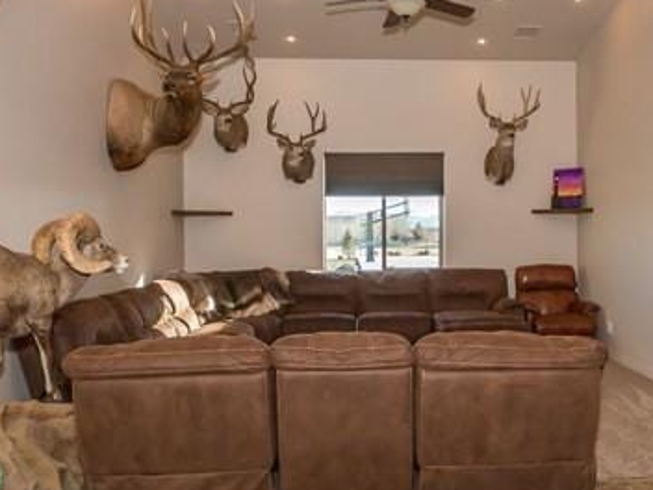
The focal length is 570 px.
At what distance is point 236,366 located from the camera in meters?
2.32

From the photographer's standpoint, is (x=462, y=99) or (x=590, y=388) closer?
(x=590, y=388)

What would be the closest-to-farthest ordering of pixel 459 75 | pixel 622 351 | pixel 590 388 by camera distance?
pixel 590 388 < pixel 622 351 < pixel 459 75

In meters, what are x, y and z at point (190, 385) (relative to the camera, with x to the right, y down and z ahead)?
(-0.53, 0.55, 2.33)

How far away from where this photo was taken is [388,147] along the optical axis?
729 centimetres

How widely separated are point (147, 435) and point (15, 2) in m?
2.74

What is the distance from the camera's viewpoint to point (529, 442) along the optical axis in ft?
7.42

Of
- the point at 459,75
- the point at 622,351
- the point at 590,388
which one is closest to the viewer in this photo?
the point at 590,388

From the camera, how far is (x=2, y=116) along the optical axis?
11.5 feet

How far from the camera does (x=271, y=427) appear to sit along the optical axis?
2.38 metres

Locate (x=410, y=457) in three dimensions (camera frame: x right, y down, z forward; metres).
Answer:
(0.36, 0.89, 2.34)

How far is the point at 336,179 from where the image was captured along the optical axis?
7342 millimetres

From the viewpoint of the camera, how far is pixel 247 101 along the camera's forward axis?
6326 millimetres

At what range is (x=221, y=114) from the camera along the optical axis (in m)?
6.56

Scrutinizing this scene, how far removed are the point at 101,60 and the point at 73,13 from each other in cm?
50

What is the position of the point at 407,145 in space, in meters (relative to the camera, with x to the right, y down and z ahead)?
(1.07, -1.28, 7.28)

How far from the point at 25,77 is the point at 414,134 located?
4.64 metres

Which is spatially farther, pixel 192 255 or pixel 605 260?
pixel 192 255

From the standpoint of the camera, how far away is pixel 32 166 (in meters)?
3.81

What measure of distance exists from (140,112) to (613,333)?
5.21 m

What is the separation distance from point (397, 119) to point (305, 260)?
2.17 meters

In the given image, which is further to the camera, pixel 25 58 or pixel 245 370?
pixel 25 58

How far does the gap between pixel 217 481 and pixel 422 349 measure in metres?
1.00
